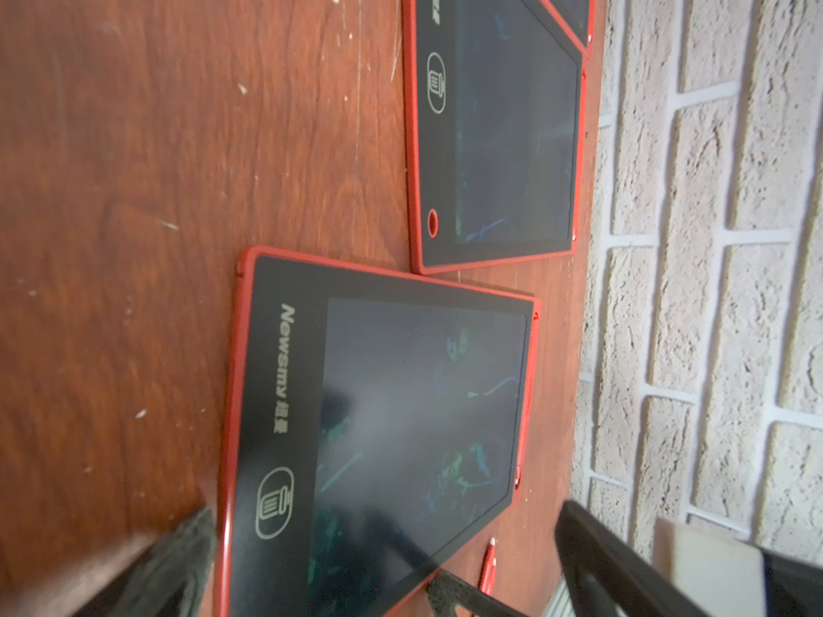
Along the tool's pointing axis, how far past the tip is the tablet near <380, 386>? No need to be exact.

5cm

